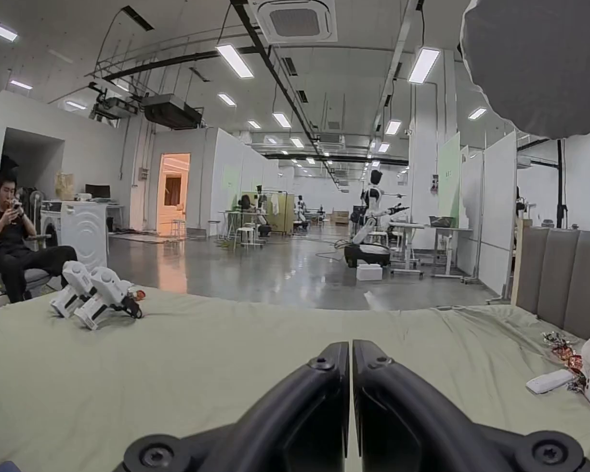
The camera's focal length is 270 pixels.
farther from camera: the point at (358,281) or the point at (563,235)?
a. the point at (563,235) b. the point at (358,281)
b
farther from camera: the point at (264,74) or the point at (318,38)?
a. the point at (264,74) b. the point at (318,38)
a
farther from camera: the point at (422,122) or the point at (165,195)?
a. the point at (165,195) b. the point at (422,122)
a
